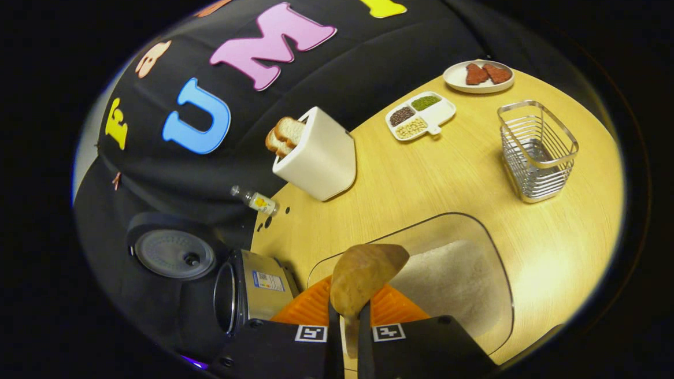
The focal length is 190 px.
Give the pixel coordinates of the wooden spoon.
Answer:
[366,274]

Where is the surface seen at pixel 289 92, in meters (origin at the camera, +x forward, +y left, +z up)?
(0.523, 0.161, 0.364)

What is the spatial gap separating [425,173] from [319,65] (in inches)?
19.63

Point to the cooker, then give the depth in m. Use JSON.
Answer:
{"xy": [248, 289], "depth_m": 0.227}

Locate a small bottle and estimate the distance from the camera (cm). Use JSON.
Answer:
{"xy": [256, 201], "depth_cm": 57.8}

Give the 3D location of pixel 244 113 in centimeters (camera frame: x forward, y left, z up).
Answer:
(54.6, 32.8, 30.5)

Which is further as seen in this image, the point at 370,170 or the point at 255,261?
the point at 370,170

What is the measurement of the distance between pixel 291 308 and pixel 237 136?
2.273 ft

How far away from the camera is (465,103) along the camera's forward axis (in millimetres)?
292

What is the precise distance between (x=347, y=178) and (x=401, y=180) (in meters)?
0.12

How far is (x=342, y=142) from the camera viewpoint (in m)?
0.43

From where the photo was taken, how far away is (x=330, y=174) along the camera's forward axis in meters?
0.38

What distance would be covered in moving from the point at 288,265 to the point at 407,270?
1.051 feet

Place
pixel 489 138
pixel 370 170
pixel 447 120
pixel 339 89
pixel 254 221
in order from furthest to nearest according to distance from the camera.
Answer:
pixel 254 221 → pixel 339 89 → pixel 370 170 → pixel 447 120 → pixel 489 138

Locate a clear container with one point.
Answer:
(481, 233)

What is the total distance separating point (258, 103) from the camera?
0.53m

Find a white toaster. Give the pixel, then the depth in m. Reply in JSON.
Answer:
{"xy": [317, 156], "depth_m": 0.344}

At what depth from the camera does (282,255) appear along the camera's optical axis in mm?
471

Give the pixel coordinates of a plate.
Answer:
(478, 75)

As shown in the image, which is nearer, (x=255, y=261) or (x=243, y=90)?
(x=255, y=261)

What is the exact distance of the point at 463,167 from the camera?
241 millimetres

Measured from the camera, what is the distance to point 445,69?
1.506ft

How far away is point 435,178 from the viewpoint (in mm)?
273
